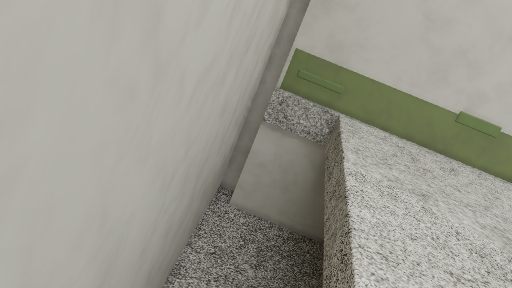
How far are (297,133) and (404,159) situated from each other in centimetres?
58.5

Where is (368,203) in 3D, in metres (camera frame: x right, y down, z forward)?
(0.340, 0.180, 1.359)

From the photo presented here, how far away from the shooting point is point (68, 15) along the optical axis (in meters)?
0.321

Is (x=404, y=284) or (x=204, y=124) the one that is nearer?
(x=404, y=284)

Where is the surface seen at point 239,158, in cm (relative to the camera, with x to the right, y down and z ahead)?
(-9.8, 8.6, 267.3)

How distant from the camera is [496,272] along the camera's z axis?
1.246 m

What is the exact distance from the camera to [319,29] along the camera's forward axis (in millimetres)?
2201

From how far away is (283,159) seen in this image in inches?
96.11

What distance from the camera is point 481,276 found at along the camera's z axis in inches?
46.82

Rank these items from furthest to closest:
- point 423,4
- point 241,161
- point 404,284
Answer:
point 241,161 > point 423,4 > point 404,284

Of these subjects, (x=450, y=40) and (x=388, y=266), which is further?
(x=450, y=40)

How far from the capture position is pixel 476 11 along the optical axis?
2072 millimetres

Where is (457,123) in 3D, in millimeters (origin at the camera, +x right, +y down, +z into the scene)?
(1004, -102, 2238)

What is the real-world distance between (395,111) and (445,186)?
1.858 ft

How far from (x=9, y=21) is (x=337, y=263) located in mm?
1021

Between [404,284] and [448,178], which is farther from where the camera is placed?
[448,178]

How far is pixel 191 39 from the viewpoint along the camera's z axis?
0.684 m

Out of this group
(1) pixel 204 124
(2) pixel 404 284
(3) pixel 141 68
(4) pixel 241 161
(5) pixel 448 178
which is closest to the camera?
(3) pixel 141 68

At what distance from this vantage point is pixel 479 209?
1703mm

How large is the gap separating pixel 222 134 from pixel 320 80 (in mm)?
782

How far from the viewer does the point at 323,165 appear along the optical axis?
2418mm

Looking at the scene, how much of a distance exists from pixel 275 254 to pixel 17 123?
6.816ft

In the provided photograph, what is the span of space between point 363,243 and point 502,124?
148.9 cm
